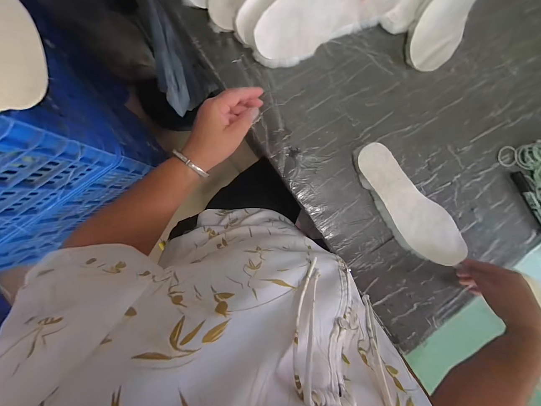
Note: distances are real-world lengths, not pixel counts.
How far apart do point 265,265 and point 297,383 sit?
0.10 metres

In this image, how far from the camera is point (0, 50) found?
281mm

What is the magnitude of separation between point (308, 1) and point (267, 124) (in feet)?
0.74

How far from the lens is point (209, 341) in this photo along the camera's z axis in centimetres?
16.3

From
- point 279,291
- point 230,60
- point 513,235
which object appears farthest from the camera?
point 513,235

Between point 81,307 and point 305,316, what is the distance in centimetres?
17.3

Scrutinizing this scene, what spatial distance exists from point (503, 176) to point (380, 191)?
274 mm

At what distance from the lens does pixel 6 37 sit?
0.28m

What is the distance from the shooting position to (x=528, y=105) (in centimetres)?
49.2

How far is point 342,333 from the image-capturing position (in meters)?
0.25

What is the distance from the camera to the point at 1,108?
11.42 inches

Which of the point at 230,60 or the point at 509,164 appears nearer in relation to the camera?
the point at 230,60

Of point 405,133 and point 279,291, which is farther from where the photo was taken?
point 405,133

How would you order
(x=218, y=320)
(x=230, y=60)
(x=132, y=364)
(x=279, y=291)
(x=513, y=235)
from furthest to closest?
1. (x=513, y=235)
2. (x=230, y=60)
3. (x=279, y=291)
4. (x=218, y=320)
5. (x=132, y=364)

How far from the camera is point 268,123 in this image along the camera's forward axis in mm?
441

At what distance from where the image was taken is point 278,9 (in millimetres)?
412

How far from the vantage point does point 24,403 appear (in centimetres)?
11.7

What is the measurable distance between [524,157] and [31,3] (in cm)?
120.5

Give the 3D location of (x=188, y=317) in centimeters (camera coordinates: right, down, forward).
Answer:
(-5.9, 8.2, 17.1)

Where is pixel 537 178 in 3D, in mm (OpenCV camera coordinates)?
(545, -49, 488)

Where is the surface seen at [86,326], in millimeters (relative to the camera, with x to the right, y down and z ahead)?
(-119, 80, 154)

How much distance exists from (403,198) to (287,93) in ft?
0.97

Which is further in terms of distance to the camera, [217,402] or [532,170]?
[532,170]
